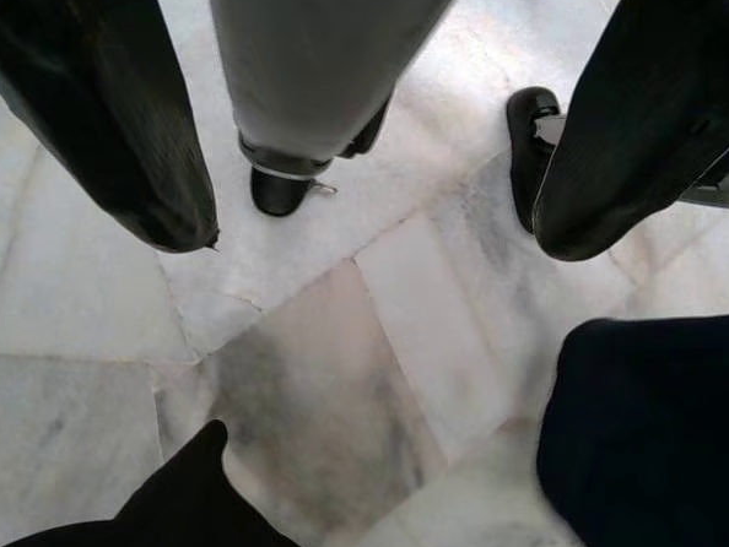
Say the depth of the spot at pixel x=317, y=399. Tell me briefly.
The camera sees the spot at pixel x=317, y=399 at a depth of 0.630 m.
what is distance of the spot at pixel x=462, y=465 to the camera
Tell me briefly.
The depth of the spot at pixel x=462, y=465 is 0.660 m.
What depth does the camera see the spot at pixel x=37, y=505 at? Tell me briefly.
The spot at pixel x=37, y=505 sits 0.577 m from the camera.
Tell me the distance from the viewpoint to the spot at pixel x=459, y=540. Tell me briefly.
The spot at pixel x=459, y=540 lies at roughly 0.660 m from the camera.
